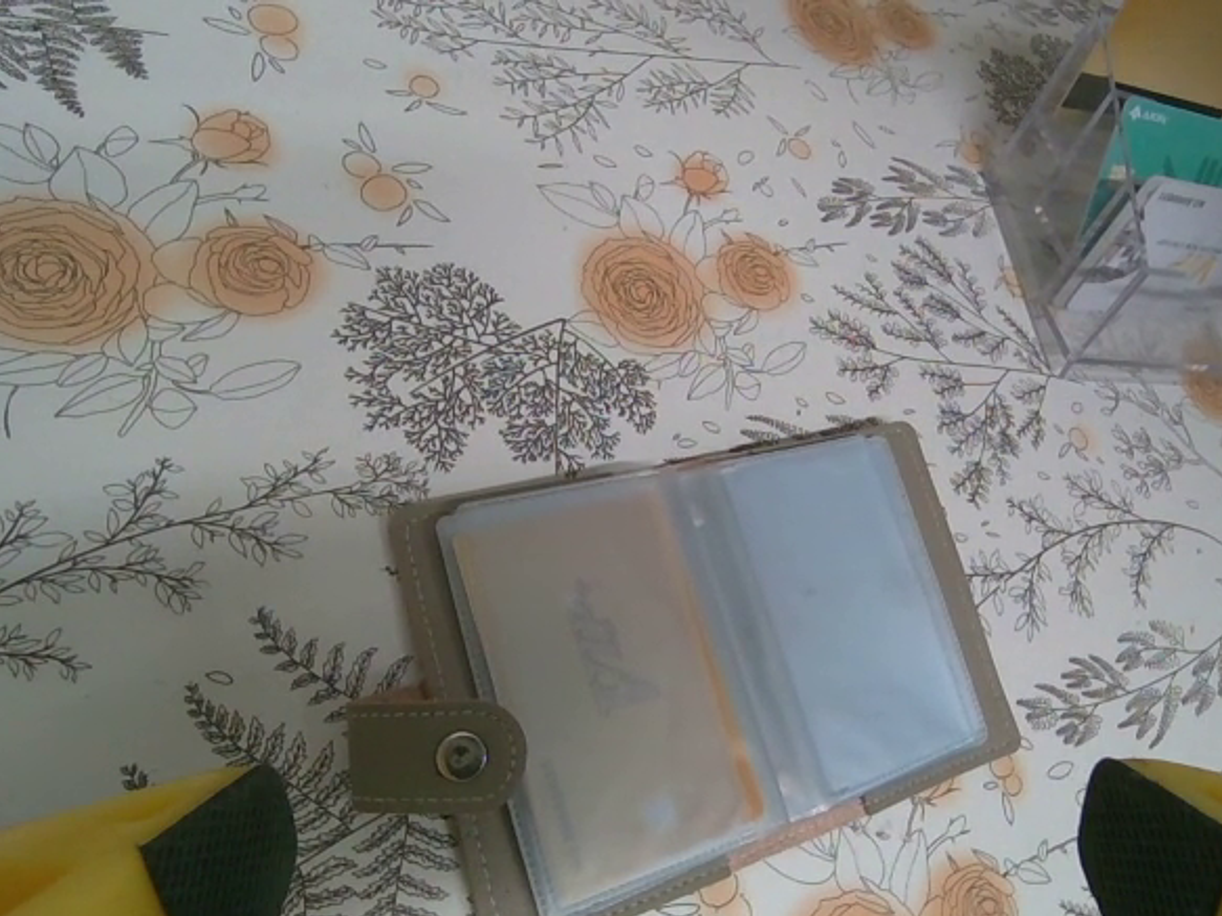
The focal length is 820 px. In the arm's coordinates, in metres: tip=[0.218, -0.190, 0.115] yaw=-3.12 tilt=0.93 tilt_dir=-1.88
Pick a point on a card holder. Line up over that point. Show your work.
Card holder: pixel (914, 724)
Going straight down, the gripper lands at: (506, 828)
Offset right in the image ≈ 0.110 m
Offset up in the image ≈ 0.027 m
Image right, in the arm's axes = (cos(yaw), sin(yaw)) = (cos(-3.12), sin(-3.12)) = (-1.000, -0.022)
Image up, in the arm's axes = (-sin(yaw), cos(yaw)) = (0.022, -1.000)
Move = offset right × image right + offset up × image up = 0.110 × (-1.000, -0.022) + 0.027 × (0.022, -1.000) = (-0.109, -0.029) m
Goal = tip + move = (0.218, -0.190) + (-0.109, -0.029) = (0.109, -0.219) m
Length of the move = √((-0.109)² + (-0.029)²) = 0.113 m
Lined up already (within 0.02 m)? 0.113 ≥ 0.02, so no
